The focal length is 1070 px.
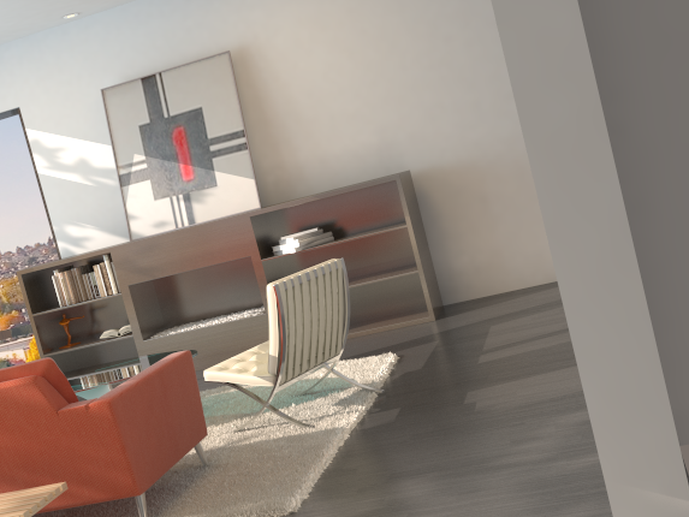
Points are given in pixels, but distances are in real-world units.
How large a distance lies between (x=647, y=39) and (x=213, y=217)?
5.43m

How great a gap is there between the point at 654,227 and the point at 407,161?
495 cm

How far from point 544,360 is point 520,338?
2.52 feet

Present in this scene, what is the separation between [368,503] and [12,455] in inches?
61.2

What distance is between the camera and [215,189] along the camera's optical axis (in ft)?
29.1

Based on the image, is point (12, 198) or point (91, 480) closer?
point (91, 480)

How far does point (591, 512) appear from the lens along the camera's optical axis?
3.61 meters

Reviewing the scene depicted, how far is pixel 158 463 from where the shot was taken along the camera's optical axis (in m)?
4.72

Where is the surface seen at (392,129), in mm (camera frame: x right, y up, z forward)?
(391, 1061, 8826)

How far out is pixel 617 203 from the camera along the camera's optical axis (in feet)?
9.75

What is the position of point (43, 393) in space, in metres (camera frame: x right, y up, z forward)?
(-1.26, -0.57, 4.40)

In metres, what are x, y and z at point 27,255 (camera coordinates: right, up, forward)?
(-2.94, 0.03, 9.73)

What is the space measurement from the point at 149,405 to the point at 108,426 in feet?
1.15

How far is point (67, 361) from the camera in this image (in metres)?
9.37

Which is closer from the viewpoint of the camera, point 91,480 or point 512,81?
point 512,81

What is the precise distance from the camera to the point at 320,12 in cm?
882

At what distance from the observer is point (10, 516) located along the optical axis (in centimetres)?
398

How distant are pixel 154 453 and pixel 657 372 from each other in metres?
2.47

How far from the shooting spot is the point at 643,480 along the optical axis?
10.0 ft

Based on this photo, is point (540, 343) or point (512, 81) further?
point (540, 343)

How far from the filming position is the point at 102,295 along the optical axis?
8.85 m

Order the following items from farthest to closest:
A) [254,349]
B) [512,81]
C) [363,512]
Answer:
[254,349]
[363,512]
[512,81]

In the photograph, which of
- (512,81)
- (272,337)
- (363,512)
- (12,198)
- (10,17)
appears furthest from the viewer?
(12,198)
